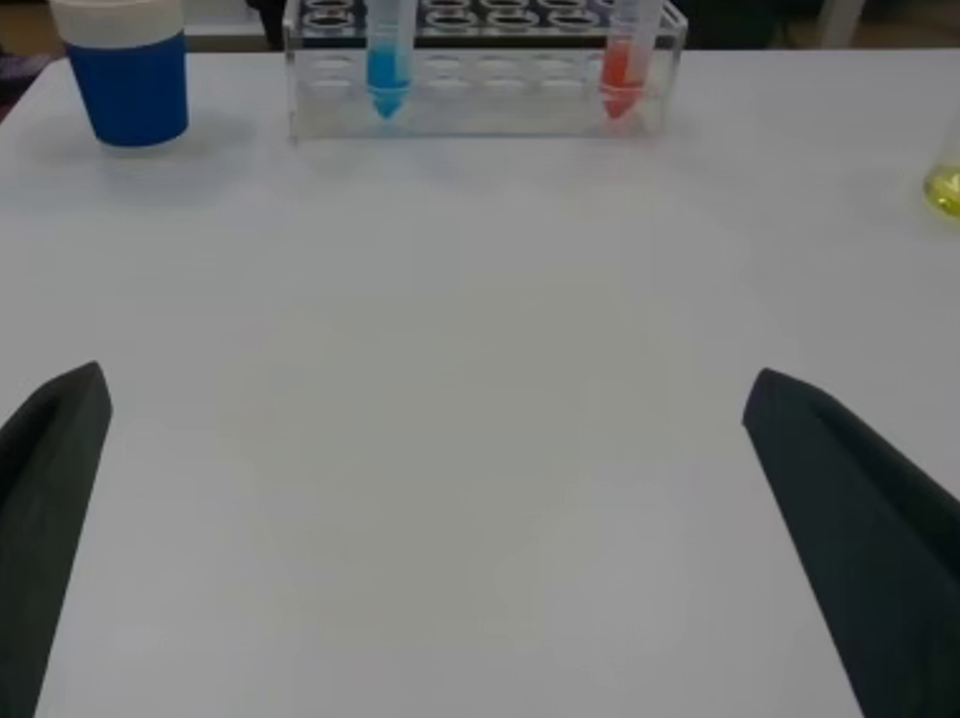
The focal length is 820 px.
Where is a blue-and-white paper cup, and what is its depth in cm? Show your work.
Location: (117, 11)
Opposite edges: (71, 61), (185, 57)
Span in pixels = √((185 - 71)² + (61 - 57)²) = 114 px
True span ≈ 6.4 cm
Depth = focal length · true span / span in pixels = 820 · 6.4 / 114 = 46.0 cm
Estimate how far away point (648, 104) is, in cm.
51.7
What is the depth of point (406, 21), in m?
0.479
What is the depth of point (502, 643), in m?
0.255
